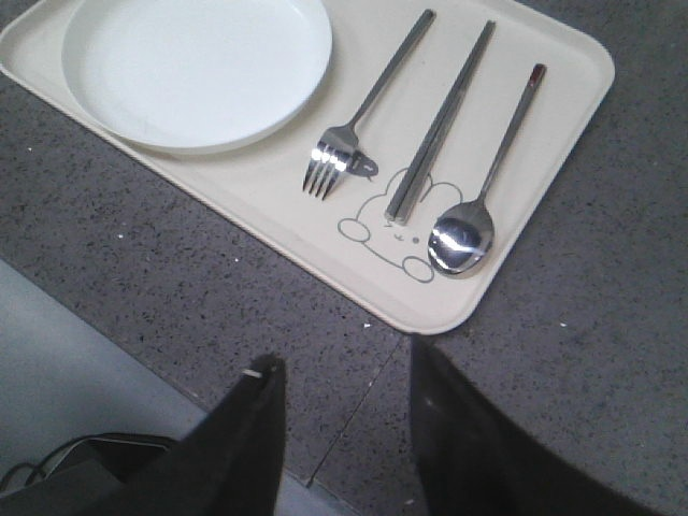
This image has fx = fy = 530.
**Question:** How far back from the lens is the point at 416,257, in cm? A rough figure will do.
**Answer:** 32

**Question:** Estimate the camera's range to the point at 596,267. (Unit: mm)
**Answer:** 323

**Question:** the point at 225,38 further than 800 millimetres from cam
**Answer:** Nope.

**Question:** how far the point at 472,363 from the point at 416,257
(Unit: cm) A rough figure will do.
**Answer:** 7

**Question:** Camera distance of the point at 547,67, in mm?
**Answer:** 390

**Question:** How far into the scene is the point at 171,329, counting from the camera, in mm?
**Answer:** 302

